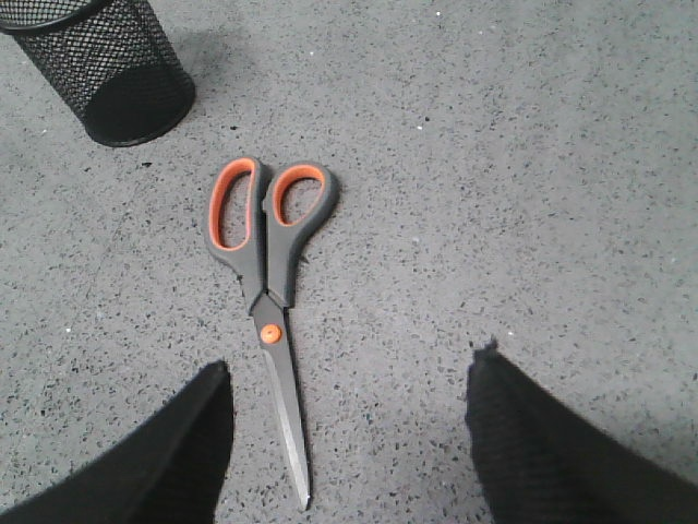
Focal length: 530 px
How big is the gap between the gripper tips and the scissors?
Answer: 18.2 centimetres
